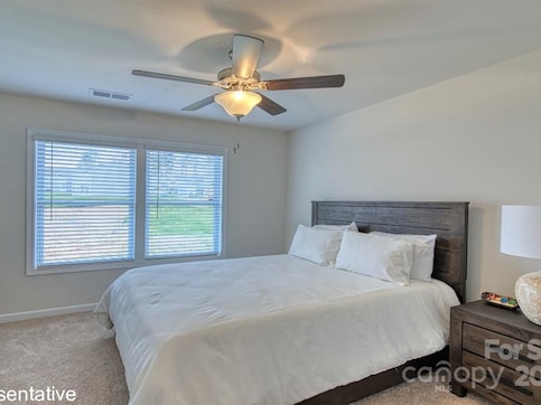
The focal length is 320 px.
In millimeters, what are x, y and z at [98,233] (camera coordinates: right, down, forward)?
(-2063, 368, 3610)

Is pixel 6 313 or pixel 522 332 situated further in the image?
pixel 6 313

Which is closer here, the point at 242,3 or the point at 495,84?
the point at 242,3

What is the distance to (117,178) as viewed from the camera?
3.70 metres

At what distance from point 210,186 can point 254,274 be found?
76.9 inches

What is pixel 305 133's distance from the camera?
4604mm

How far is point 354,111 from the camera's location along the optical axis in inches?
150

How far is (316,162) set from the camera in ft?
14.5

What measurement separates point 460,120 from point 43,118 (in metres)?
4.13

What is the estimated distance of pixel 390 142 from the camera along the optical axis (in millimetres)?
3449

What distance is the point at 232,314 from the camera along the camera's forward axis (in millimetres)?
1859

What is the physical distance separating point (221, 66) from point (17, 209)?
8.81 ft

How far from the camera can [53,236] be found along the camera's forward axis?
337 centimetres

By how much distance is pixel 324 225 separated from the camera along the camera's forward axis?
4.01m

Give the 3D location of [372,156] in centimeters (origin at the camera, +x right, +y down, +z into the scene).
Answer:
(111, -51, 364)

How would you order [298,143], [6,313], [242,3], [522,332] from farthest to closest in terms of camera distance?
1. [298,143]
2. [6,313]
3. [522,332]
4. [242,3]

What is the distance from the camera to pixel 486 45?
231 centimetres

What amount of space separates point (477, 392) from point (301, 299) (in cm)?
129

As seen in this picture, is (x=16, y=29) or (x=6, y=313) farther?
(x=6, y=313)

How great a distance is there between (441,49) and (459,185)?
1.15m

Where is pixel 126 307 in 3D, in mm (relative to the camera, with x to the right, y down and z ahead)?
(-1035, 747, 2176)

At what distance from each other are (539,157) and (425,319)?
1.42 meters

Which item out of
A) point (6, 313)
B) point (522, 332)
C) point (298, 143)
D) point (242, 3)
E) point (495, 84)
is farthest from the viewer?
point (298, 143)
